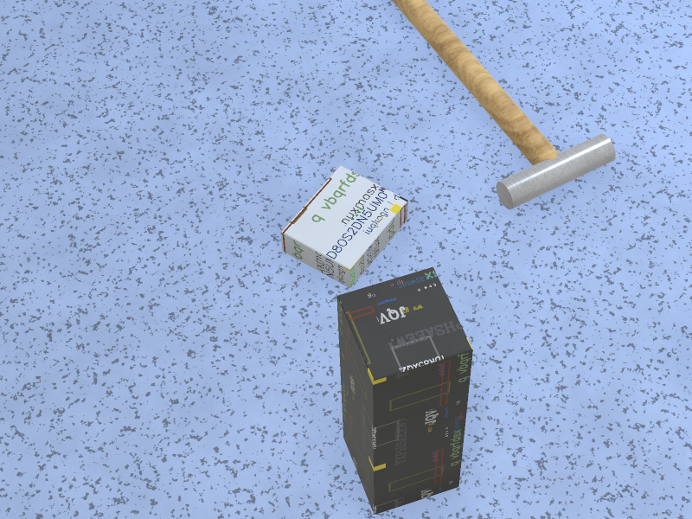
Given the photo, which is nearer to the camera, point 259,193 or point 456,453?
point 456,453

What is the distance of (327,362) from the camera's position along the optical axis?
1097mm

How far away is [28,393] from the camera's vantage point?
42.76 inches

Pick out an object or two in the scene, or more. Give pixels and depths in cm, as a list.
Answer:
- hammer (509, 117): 122.0 cm

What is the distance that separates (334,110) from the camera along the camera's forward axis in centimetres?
126.1

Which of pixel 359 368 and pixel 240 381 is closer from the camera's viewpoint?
pixel 359 368

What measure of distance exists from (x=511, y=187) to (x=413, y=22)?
0.761 ft

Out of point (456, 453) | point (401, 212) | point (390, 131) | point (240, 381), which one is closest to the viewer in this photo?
point (456, 453)

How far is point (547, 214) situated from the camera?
118.3cm

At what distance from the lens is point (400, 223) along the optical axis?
3.837ft

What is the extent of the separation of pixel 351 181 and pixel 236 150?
0.127 meters

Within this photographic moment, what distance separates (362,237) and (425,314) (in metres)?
0.260

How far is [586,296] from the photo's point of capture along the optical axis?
1.131m

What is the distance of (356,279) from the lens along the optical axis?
1.142 metres

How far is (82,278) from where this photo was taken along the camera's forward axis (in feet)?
3.780

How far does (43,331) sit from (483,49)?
503mm

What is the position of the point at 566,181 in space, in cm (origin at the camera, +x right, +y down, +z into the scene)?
(19.5, -6.9, 118.9)

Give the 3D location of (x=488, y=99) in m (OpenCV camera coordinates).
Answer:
(0.131, -0.148, 1.236)
